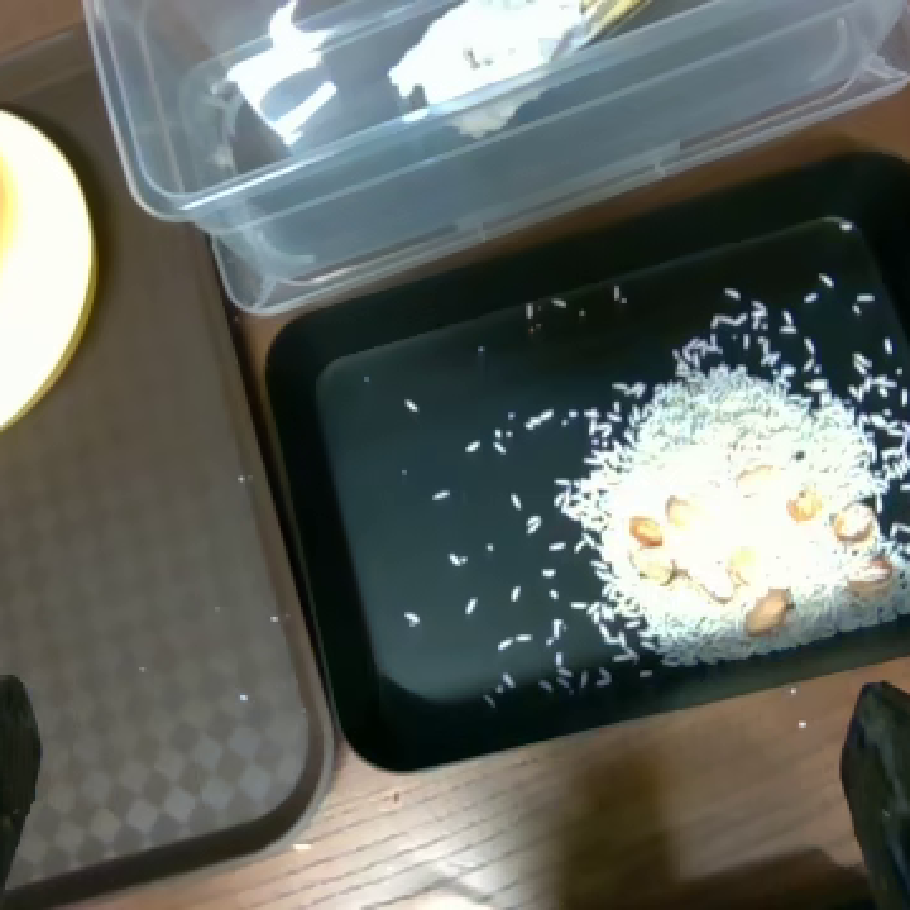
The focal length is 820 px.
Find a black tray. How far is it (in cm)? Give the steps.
Position in the image: (438, 630)
Opposite edges: (610, 229), (723, 699)
Size in the image = sqrt((723 - 610)**2 + (699 - 229)**2) = 483 px
Real size ~ 19.6 cm
Depth = focal length * real size / size in the image = 820 * 19.6 / 483 = 33.3 cm
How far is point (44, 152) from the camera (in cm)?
40.4
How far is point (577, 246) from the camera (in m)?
0.35
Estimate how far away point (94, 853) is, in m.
0.35
